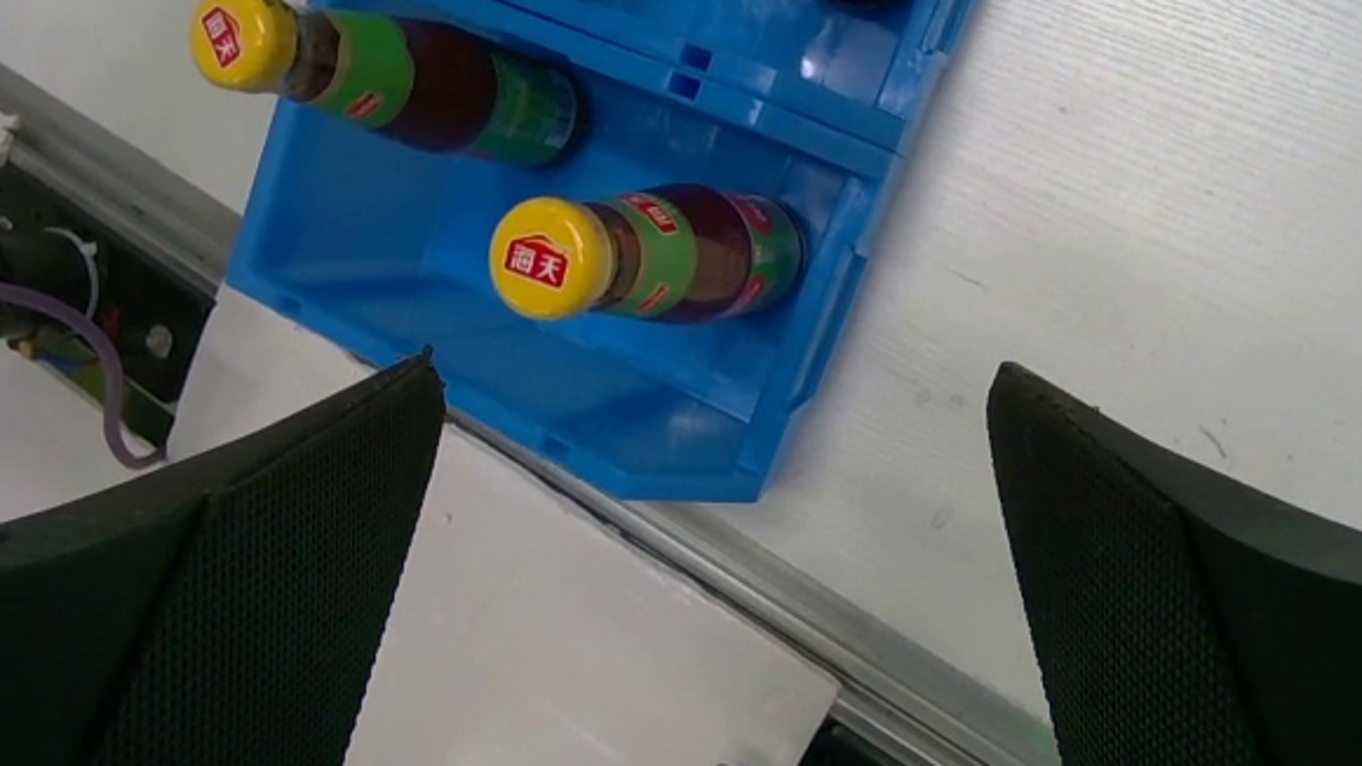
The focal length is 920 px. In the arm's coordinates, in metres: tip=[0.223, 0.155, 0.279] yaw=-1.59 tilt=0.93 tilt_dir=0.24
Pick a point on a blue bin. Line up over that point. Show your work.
Blue bin: at (733, 81)
Where the gripper would land: (943, 307)
Error right in the image ≈ -0.057 m
Error up in the image ≈ 0.081 m
Image right, in the arm's axes = (cos(yaw), sin(yaw)) = (cos(-1.59), sin(-1.59)) = (-0.019, -1.000)
Image up, in the arm's axes = (-sin(yaw), cos(yaw)) = (1.000, -0.019)
Move = error right × image right + error up × image up = -0.057 × (-0.019, -1.000) + 0.081 × (1.000, -0.019) = (0.082, 0.055) m
Goal = tip + move = (0.223, 0.155) + (0.082, 0.055) = (0.305, 0.210) m
Distance to move = √(0.082² + 0.055²) = 0.099 m
Lined up to begin with (within 0.02 m)? 0.099 ≥ 0.02, so no
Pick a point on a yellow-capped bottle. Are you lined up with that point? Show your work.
Yellow-capped bottle: at (682, 252)
Where the gripper would land: (943, 307)
Error right in the image ≈ -0.064 m
Error up in the image ≈ 0.022 m
Image right, in the arm's axes = (cos(yaw), sin(yaw)) = (cos(-1.59), sin(-1.59)) = (-0.019, -1.000)
Image up, in the arm's axes = (-sin(yaw), cos(yaw)) = (1.000, -0.019)
Move = error right × image right + error up × image up = -0.064 × (-0.019, -1.000) + 0.022 × (1.000, -0.019) = (0.023, 0.064) m
Goal = tip + move = (0.223, 0.155) + (0.023, 0.064) = (0.246, 0.219) m
Distance to move = √(0.023² + 0.064²) = 0.068 m
Lined up (within 0.02 m)? 0.068 ≥ 0.02, so no
